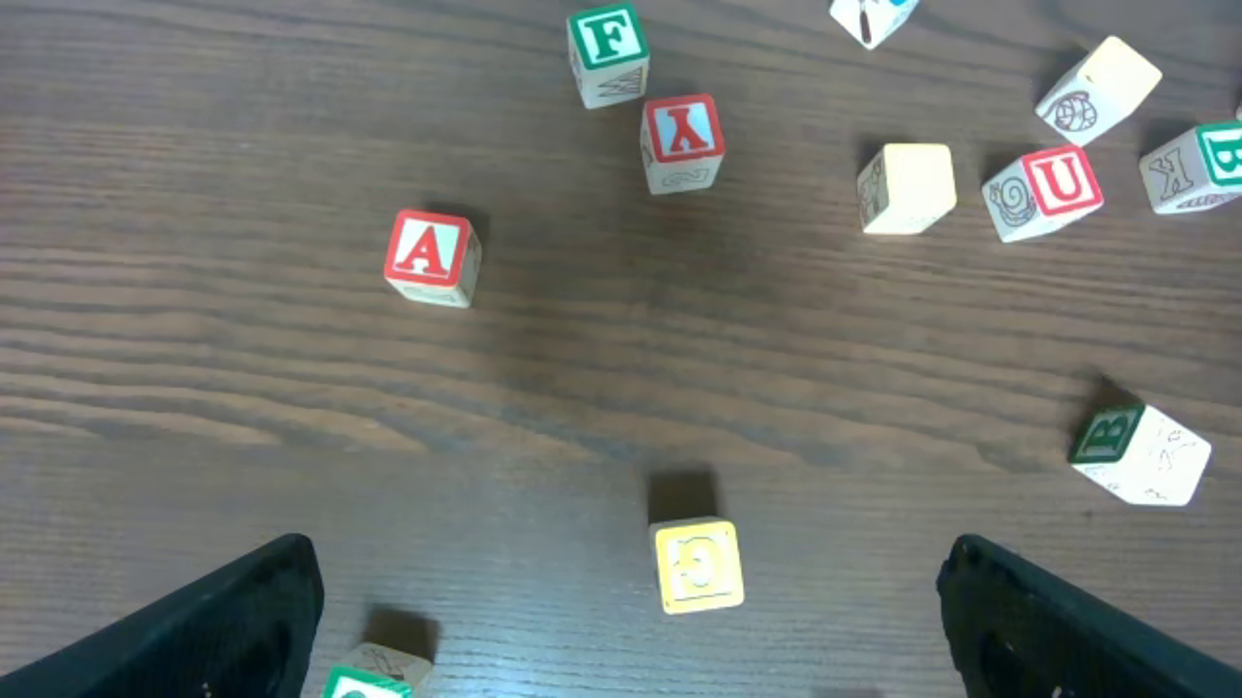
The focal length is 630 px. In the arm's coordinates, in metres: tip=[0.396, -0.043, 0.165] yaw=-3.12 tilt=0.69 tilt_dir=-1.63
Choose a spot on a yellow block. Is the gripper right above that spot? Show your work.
Yellow block: at (697, 569)
Where the gripper would land: (593, 525)
Error right in the image: about 0.038 m
Error up in the image: about -0.014 m
Image right, in the arm's axes = (cos(yaw), sin(yaw)) = (cos(-3.12), sin(-3.12)) = (-1.000, -0.022)
Image up, in the arm's axes = (-sin(yaw), cos(yaw)) = (0.022, -1.000)
Move = error right * image right + error up * image up = 0.038 * (-1.000, -0.022) + (-0.014) * (0.022, -1.000) = (-0.038, 0.013) m
New position = tip + move = (0.396, -0.043) + (-0.038, 0.013) = (0.358, -0.030) m
Length of the move = sqrt((-0.038)^2 + 0.013^2) = 0.040 m
Lined up (within 0.02 m)? 0.040 >= 0.02, so no
